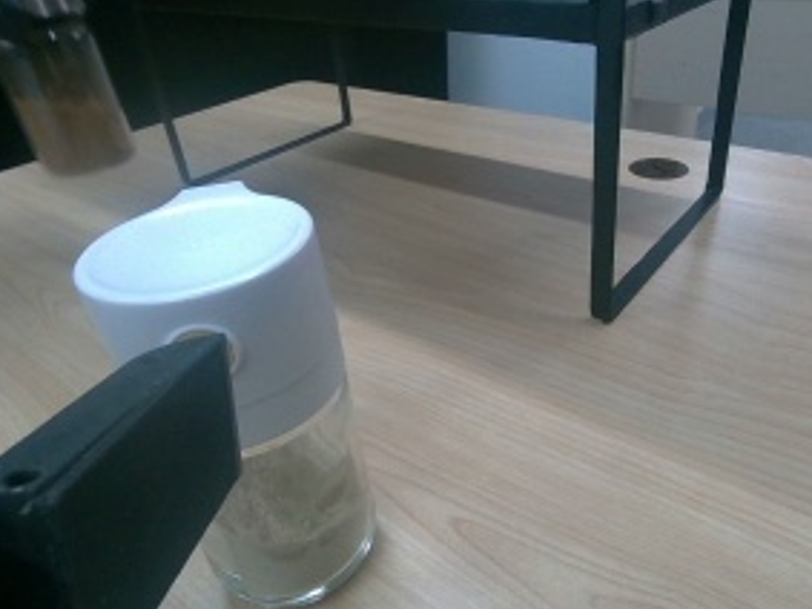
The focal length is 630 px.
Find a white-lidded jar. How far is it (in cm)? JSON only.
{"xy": [208, 268], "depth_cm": 17.0}
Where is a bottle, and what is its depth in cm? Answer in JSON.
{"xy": [47, 61], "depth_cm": 39.8}
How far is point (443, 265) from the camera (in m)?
0.486
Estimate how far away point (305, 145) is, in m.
0.766
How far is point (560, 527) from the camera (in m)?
0.273
